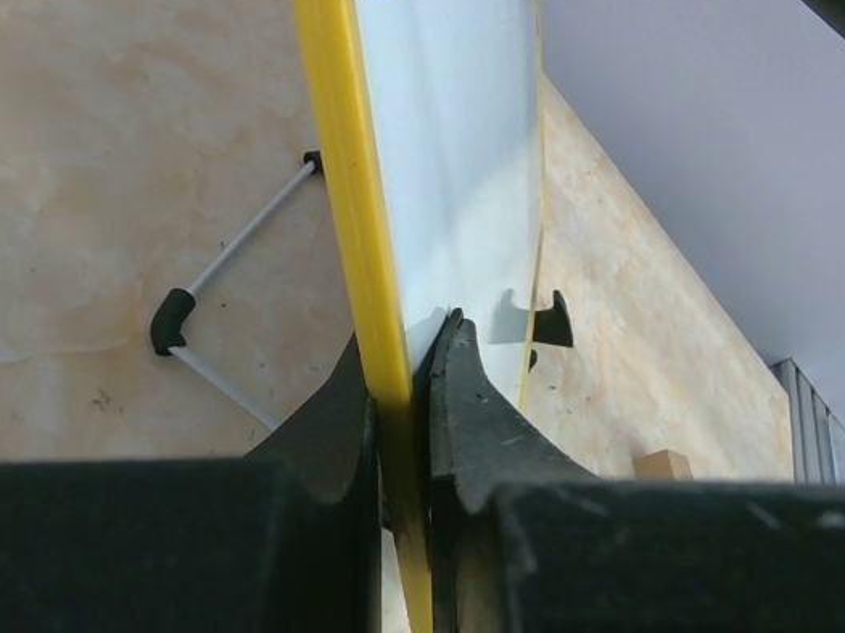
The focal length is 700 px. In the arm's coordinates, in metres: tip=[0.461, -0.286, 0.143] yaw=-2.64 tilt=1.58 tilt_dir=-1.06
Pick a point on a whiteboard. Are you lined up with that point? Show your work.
Whiteboard: at (451, 8)
Where the gripper would land if lowered straight down: (409, 336)
Gap right in the image ≈ -0.025 m (measured parallel to the ground, though from here the point appears right of the landing spot)
Gap up in the image ≈ 0.044 m
Image right, in the arm's axes = (cos(yaw), sin(yaw)) = (cos(-2.64), sin(-2.64)) = (-0.877, -0.481)
Image up, in the arm's axes = (-sin(yaw), cos(yaw)) = (0.481, -0.877)
Move = gap right × image right + gap up × image up = -0.025 × (-0.877, -0.481) + 0.044 × (0.481, -0.877) = (0.043, -0.027) m
New position = tip + move = (0.461, -0.286) + (0.043, -0.027) = (0.504, -0.313) m
Length of the move = √(0.043² + (-0.027)²) = 0.051 m
Lined up (within 0.02 m)? 0.051 ≥ 0.02, so no
